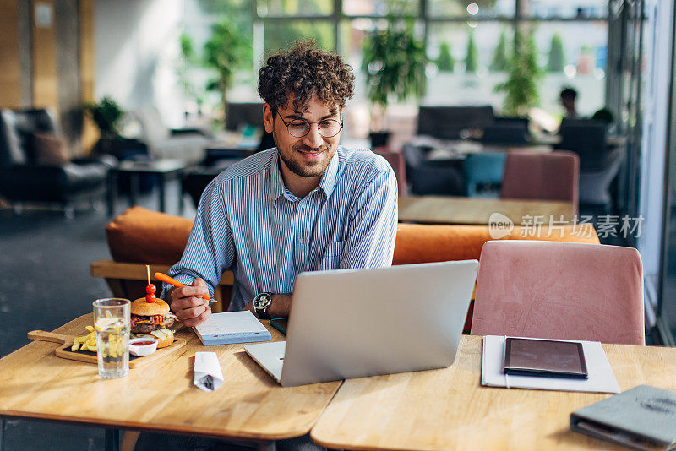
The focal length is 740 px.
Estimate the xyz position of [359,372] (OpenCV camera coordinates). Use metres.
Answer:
(0.05, 0.31, 1.56)

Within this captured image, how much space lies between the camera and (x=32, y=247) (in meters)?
6.59

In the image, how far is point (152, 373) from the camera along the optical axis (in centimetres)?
159

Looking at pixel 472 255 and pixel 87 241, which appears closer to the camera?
pixel 472 255

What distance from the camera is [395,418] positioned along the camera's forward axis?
1380 millimetres

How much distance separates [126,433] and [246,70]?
1175cm

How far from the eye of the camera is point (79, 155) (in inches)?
433

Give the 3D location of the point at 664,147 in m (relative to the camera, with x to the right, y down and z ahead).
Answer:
(1.89, -0.45, 4.27)

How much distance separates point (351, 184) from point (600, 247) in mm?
742

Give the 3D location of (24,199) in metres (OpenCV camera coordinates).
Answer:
(-3.50, -0.29, 8.23)

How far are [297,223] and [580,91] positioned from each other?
36.5ft

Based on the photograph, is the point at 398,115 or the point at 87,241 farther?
the point at 398,115

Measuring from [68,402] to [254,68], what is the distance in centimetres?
1251

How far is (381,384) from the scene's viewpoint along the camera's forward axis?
154 centimetres

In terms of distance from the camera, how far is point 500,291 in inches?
85.4

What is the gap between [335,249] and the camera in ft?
7.06

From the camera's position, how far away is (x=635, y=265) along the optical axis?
6.83 ft

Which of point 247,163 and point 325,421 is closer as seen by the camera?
point 325,421

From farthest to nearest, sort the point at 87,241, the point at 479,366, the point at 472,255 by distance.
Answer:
the point at 87,241
the point at 472,255
the point at 479,366

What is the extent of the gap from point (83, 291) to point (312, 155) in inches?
142

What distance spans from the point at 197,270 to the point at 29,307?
3120 millimetres

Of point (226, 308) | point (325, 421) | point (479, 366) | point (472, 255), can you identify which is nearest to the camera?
point (325, 421)

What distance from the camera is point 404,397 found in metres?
1.47
